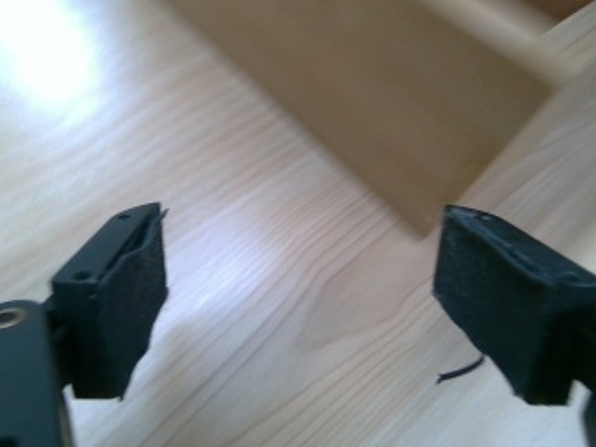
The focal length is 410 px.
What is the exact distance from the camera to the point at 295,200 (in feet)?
0.51

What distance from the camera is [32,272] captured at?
124 millimetres

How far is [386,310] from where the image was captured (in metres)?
0.14

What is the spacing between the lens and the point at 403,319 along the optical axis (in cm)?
13.8

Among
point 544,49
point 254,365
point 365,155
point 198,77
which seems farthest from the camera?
point 198,77

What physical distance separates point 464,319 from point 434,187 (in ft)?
0.18

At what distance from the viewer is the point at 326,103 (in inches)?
5.99

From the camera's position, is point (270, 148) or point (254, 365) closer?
point (254, 365)

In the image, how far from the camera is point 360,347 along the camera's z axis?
0.430 feet

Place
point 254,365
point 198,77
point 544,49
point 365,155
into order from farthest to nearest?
1. point 198,77
2. point 365,155
3. point 254,365
4. point 544,49

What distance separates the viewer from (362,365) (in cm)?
12.8

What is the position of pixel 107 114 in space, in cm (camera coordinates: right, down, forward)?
(-7.9, -4.5, 16.1)

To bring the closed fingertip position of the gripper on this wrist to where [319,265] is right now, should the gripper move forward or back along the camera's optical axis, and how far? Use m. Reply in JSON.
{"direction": "forward", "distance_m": 0.029}

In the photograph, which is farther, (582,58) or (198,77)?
(198,77)

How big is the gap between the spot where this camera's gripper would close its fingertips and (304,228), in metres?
0.04

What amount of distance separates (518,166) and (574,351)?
0.424 feet

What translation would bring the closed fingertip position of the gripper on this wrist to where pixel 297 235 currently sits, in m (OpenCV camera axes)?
(0.000, -0.003, 0.034)

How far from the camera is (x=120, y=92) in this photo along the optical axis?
0.552ft

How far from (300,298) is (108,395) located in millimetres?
75

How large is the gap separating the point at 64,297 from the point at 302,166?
0.375ft

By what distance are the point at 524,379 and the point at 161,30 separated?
20.1 centimetres

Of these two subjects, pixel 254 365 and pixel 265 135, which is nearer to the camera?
pixel 254 365

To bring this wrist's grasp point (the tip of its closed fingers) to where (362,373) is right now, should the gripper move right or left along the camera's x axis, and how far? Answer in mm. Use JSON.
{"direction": "right", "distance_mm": 21}

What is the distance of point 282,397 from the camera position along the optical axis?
120 millimetres

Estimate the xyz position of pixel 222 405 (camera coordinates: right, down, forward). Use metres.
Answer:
(-0.022, 0.053, 0.115)

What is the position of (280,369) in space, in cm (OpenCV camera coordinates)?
(-0.6, 4.5, 12.3)
